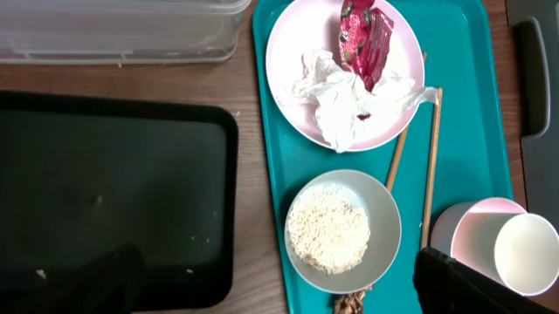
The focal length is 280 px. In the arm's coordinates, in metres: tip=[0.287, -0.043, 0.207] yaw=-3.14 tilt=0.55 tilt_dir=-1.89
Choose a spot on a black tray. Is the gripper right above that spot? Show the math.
Black tray: at (119, 166)
Spot straight below the gripper: (240, 201)
Error right in the picture ≈ -0.120 m
Error up in the picture ≈ 0.035 m
Picture right, in the arm's axes = (cos(yaw), sin(yaw)) = (cos(-3.14), sin(-3.14)) = (-1.000, -0.002)
Picture up, in the arm's axes = (-sin(yaw), cos(yaw)) = (0.002, -1.000)
Move = error right × picture right + error up × picture up = -0.120 × (-1.000, -0.002) + 0.035 × (0.002, -1.000) = (0.120, -0.035) m
Goal = tip + move = (0.287, -0.043) + (0.120, -0.035) = (0.407, -0.078) m
Distance to move = √(0.120² + (-0.035)²) = 0.125 m
Lined up (within 0.02 m)? 0.125 ≥ 0.02, so no
